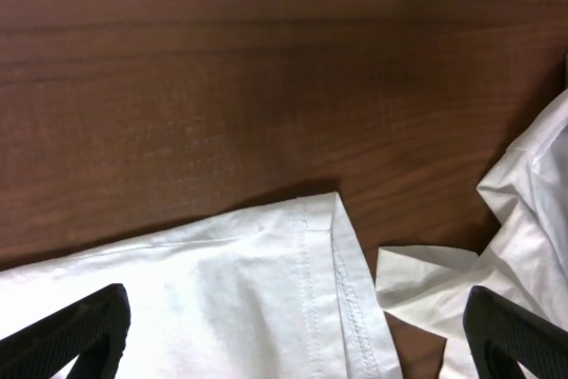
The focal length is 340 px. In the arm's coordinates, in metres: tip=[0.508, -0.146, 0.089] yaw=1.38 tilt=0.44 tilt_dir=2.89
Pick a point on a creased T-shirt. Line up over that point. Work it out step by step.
Creased T-shirt: at (248, 283)
Where the gripper would land: (291, 253)
Gap right in the picture ≈ -0.023 m
Gap up in the picture ≈ -0.018 m
Picture right, in the arm's axes = (cos(yaw), sin(yaw)) = (cos(1.38), sin(1.38)) = (0.190, 0.982)
Picture up, in the arm's axes = (-sin(yaw), cos(yaw)) = (-0.982, 0.190)
Move = gap right × picture right + gap up × picture up = -0.023 × (0.190, 0.982) + (-0.018) × (-0.982, 0.190) = (0.013, -0.026) m
Goal = tip + move = (0.508, -0.146) + (0.013, -0.026) = (0.521, -0.172) m
Length of the move = √(0.013² + (-0.026)²) = 0.029 m
Lined up already (within 0.02 m)? 0.029 ≥ 0.02, so no
